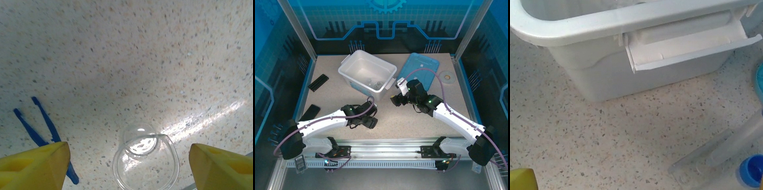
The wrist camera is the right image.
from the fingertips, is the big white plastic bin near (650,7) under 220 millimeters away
yes
